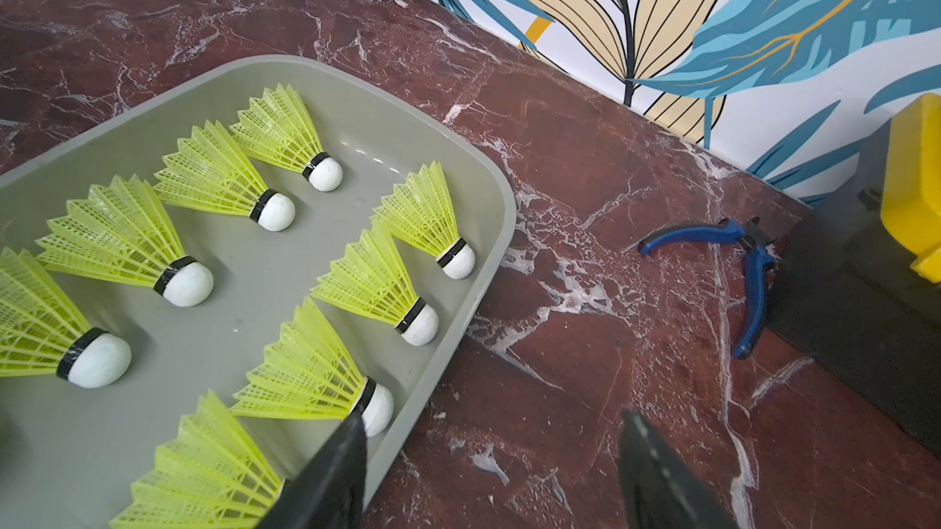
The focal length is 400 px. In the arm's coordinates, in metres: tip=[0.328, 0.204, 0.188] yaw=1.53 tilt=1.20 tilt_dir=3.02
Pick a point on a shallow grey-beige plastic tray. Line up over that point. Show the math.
Shallow grey-beige plastic tray: pixel (51, 445)
Spot straight below the gripper: (426, 519)
Error right in the image ≈ -0.198 m
Error up in the image ≈ 0.023 m
Image right, in the arm's axes = (cos(yaw), sin(yaw)) = (cos(1.53), sin(1.53)) = (0.041, 0.999)
Image up, in the arm's axes = (-sin(yaw), cos(yaw)) = (-0.999, 0.041)
Move = error right × image right + error up × image up = -0.198 × (0.041, 0.999) + 0.023 × (-0.999, 0.041) = (-0.031, -0.197) m
New position = tip + move = (0.328, 0.204) + (-0.031, -0.197) = (0.297, 0.007) m
Length of the move = √((-0.031)² + (-0.197)²) = 0.199 m
Lined up before moving (within 0.02 m)? 0.199 ≥ 0.02, so no
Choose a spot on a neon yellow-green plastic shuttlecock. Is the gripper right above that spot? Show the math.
Neon yellow-green plastic shuttlecock: pixel (277, 136)
Spot straight below the gripper: (426, 519)
Error right in the image ≈ -0.143 m
Error up in the image ≈ 0.212 m
Image right, in the arm's axes = (cos(yaw), sin(yaw)) = (cos(1.53), sin(1.53)) = (0.041, 0.999)
Image up, in the arm's axes = (-sin(yaw), cos(yaw)) = (-0.999, 0.041)
Move = error right × image right + error up × image up = -0.143 × (0.041, 0.999) + 0.212 × (-0.999, 0.041) = (-0.218, -0.134) m
New position = tip + move = (0.328, 0.204) + (-0.218, -0.134) = (0.110, 0.070) m
Length of the move = √((-0.218)² + (-0.134)²) = 0.256 m
Lined up (within 0.02 m)? 0.256 ≥ 0.02, so no
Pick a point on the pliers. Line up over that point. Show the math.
Pliers: pixel (728, 233)
Spot straight below the gripper: (426, 519)
Error right in the image ≈ 0.256 m
Error up in the image ≈ 0.209 m
Image right, in the arm's axes = (cos(yaw), sin(yaw)) = (cos(1.53), sin(1.53)) = (0.041, 0.999)
Image up, in the arm's axes = (-sin(yaw), cos(yaw)) = (-0.999, 0.041)
Move = error right × image right + error up × image up = 0.256 × (0.041, 0.999) + 0.209 × (-0.999, 0.041) = (-0.198, 0.264) m
New position = tip + move = (0.328, 0.204) + (-0.198, 0.264) = (0.130, 0.468) m
Length of the move = √((-0.198)² + 0.264²) = 0.330 m
Lined up before moving (within 0.02 m)? 0.330 ≥ 0.02, so no
